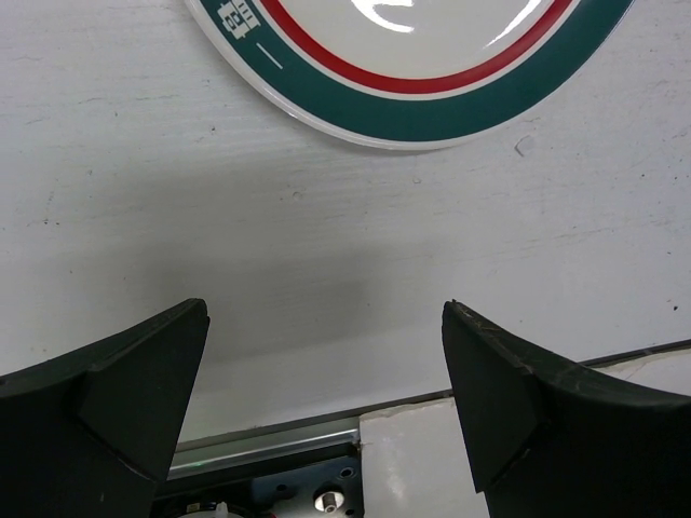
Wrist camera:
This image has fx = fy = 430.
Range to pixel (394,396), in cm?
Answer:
It's roughly 25.0cm from the lens.
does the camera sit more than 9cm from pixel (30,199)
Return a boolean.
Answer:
true
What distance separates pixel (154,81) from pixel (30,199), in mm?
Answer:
The distance is about 68mm.
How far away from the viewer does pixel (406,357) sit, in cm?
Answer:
I'd say 23.8cm.
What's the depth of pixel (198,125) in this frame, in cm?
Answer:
Around 16.3cm.
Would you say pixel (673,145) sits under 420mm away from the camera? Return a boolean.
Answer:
true
